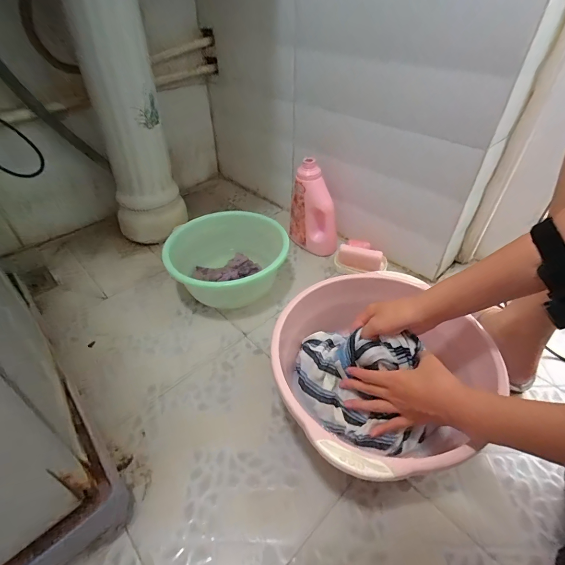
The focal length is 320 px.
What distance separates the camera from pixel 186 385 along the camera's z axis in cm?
55.6

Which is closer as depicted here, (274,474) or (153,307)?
(274,474)

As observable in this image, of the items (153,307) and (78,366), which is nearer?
(78,366)

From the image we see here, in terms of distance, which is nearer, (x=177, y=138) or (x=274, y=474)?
(x=274, y=474)

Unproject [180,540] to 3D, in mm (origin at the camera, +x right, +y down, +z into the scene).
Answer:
(-126, 318, 397)

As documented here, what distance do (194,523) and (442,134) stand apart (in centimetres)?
73.2

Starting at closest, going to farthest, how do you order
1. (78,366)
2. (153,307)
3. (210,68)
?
(78,366) → (153,307) → (210,68)

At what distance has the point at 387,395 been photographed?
0.42m

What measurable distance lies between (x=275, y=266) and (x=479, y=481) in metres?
0.46

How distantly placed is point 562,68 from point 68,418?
898 millimetres

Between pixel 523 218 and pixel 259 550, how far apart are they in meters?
0.76

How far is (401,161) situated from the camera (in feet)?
2.51

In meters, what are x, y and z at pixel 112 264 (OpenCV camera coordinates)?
(-0.438, -0.048, 0.831)

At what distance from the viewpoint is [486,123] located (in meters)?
0.54

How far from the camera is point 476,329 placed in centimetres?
46.2

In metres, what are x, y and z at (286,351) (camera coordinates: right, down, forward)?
(0.006, 0.116, 0.537)

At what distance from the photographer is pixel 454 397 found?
1.154ft

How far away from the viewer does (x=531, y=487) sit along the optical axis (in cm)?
42.9

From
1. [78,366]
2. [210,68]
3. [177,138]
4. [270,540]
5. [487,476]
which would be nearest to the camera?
[270,540]

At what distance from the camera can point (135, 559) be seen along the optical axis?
38.5cm

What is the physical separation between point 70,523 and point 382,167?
827 mm

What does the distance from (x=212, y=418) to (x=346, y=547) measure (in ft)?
0.81

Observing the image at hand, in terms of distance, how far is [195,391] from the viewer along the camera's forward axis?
0.55 meters
